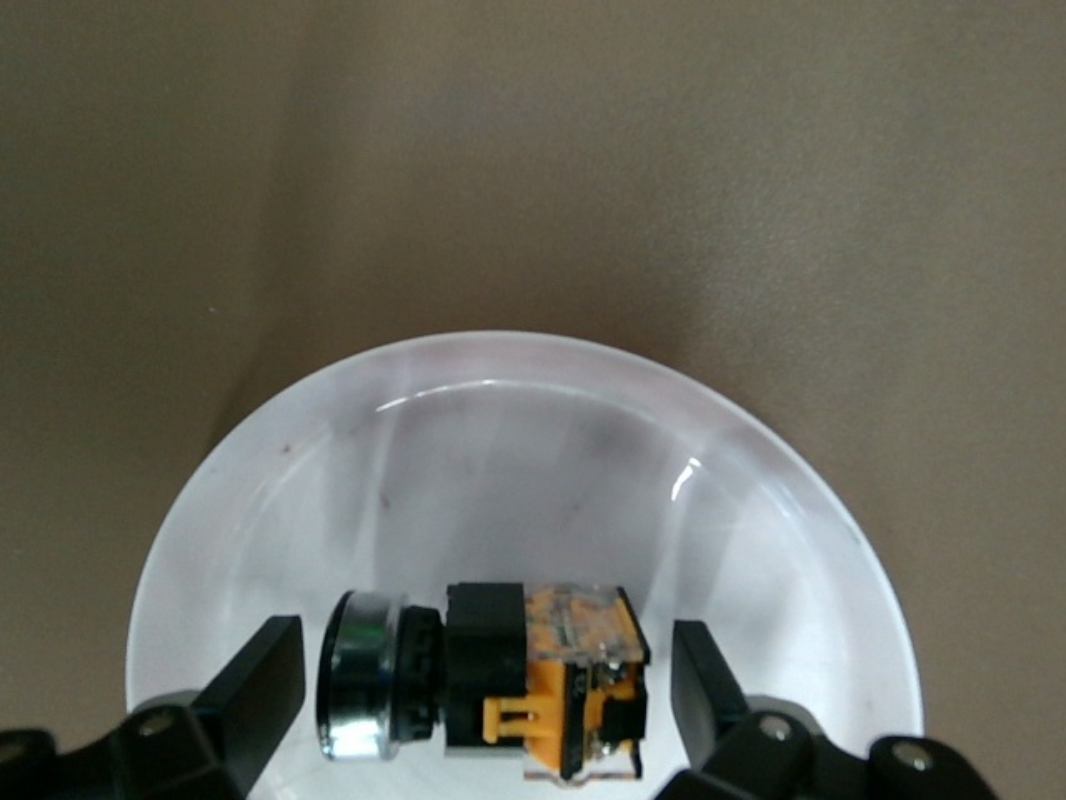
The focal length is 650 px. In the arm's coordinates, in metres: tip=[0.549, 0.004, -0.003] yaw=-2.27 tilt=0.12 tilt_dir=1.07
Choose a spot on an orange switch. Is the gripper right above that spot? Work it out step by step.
Orange switch: at (542, 677)
Where the gripper would land: (494, 637)
Gap right in the image ≈ 0.015 m
Gap up in the image ≈ 0.009 m (measured parallel to the ground, though from here the point appears below the landing spot)
Image right, in the arm's axes = (cos(yaw), sin(yaw)) = (cos(-2.27), sin(-2.27)) = (-0.644, -0.765)
Image up, in the arm's axes = (-sin(yaw), cos(yaw)) = (0.765, -0.644)
Move = gap right * image right + gap up * image up = 0.015 * (-0.644, -0.765) + 0.009 * (0.765, -0.644) = (-0.003, -0.017) m
Target = tip + move = (0.549, 0.004) + (-0.003, -0.017) = (0.546, -0.013) m
Length of the move = sqrt((-0.003)^2 + (-0.017)^2) = 0.017 m
Lined up (within 0.02 m)? 0.017 < 0.02, so yes
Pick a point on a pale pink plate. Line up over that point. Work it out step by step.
Pale pink plate: at (500, 467)
Where the gripper would land: (494, 637)
Gap right in the image ≈ 0.002 m
Gap up in the image ≈ 0.045 m
Image right, in the arm's axes = (cos(yaw), sin(yaw)) = (cos(-2.27), sin(-2.27)) = (-0.644, -0.765)
Image up, in the arm's axes = (-sin(yaw), cos(yaw)) = (0.765, -0.644)
Move = gap right * image right + gap up * image up = 0.002 * (-0.644, -0.765) + 0.045 * (0.765, -0.644) = (0.033, -0.031) m
Target = tip + move = (0.549, 0.004) + (0.033, -0.031) = (0.582, -0.027) m
Length of the move = sqrt(0.033^2 + (-0.031)^2) = 0.045 m
Lined up before moving (within 0.02 m)? 0.045 >= 0.02, so no
